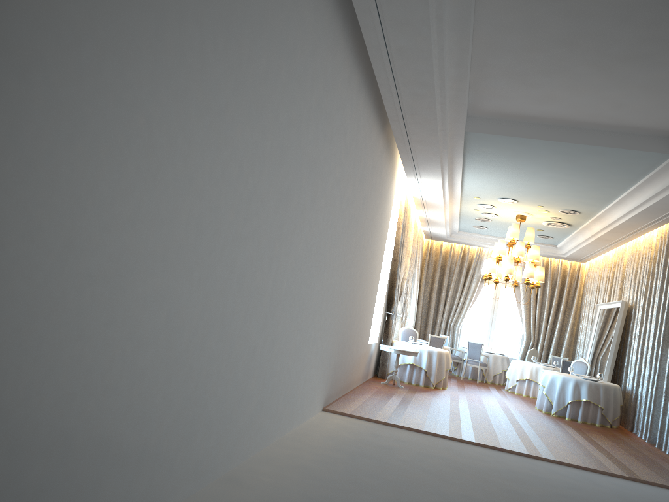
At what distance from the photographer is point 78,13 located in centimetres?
215

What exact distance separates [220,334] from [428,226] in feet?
42.7

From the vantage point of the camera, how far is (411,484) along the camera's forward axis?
16.8 ft

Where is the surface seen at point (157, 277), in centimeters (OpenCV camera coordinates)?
(-92, 14, 302)

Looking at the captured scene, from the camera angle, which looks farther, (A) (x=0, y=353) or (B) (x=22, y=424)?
(B) (x=22, y=424)

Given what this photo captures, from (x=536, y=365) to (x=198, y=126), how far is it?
13389 mm

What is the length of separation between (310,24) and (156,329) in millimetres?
2933

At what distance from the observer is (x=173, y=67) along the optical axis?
2848 millimetres

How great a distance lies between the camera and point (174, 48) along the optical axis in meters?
2.83

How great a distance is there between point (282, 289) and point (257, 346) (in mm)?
634

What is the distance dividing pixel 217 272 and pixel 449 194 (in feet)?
31.2

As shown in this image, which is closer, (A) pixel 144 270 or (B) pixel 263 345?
(A) pixel 144 270

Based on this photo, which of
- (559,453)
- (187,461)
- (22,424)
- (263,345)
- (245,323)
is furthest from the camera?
(559,453)

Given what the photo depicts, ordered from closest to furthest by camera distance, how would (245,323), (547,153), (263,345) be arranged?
(245,323) < (263,345) < (547,153)

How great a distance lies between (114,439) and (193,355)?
2.65 ft

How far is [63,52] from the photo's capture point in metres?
2.11

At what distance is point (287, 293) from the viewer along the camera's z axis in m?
5.36

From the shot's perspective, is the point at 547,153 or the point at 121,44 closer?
the point at 121,44

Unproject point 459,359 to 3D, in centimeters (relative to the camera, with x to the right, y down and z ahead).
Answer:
(365, 317, 1690)

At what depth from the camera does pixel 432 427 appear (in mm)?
7939

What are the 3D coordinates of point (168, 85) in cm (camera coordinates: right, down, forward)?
(-81, -81, 283)

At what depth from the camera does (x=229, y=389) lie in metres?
4.30

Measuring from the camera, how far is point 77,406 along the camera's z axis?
253 cm
